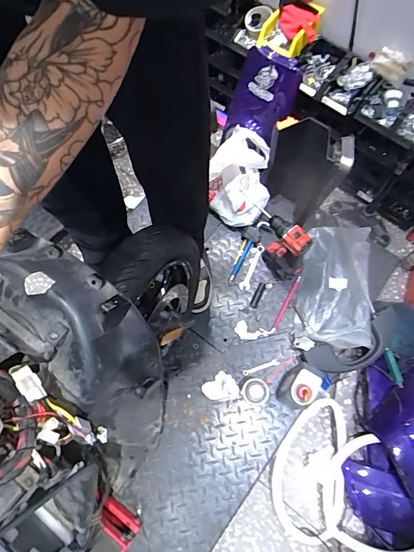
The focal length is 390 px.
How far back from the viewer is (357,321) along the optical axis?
1.22m

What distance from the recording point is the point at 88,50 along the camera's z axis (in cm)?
27.1

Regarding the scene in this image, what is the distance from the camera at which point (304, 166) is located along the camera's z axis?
1042mm

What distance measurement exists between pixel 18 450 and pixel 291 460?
43.79 inches

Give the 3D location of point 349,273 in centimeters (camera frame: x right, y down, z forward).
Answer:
(45.9, -0.7, 123.9)

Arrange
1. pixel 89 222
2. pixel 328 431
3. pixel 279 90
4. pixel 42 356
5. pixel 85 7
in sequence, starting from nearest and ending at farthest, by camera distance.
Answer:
1. pixel 85 7
2. pixel 42 356
3. pixel 89 222
4. pixel 279 90
5. pixel 328 431

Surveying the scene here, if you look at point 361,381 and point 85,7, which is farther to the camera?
point 361,381

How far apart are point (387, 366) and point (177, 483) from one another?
2.564ft

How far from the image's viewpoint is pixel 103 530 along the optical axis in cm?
83.5

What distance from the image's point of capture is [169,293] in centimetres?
87.3

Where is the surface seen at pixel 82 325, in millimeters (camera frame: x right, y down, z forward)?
(-158, 62, 488)

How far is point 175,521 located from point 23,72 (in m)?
1.07

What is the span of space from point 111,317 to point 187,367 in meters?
0.65

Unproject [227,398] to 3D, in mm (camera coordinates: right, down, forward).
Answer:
(58, 345, 1088)

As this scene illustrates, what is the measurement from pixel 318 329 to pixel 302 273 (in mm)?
188

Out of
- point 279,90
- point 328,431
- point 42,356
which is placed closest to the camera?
point 42,356

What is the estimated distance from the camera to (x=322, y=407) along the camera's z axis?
1357 mm

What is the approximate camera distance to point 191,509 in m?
1.02

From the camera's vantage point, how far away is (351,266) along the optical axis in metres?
1.24

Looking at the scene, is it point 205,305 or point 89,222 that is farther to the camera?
point 205,305

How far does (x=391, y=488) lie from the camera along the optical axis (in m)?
1.27

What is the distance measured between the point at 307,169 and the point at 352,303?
0.47m

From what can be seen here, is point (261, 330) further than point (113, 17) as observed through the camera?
Yes
